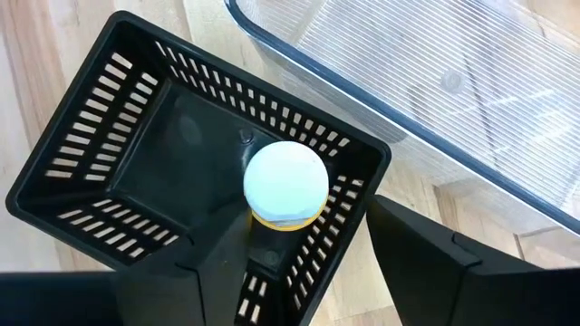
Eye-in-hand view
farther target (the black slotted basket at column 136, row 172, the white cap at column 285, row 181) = The black slotted basket
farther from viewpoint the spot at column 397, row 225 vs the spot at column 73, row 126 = The spot at column 73, row 126
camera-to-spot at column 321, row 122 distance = 15 centimeters
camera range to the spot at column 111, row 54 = 15 centimeters
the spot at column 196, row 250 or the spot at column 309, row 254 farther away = The spot at column 309, row 254
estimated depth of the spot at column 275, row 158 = 10 centimeters
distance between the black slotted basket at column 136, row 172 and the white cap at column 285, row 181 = 14 centimeters
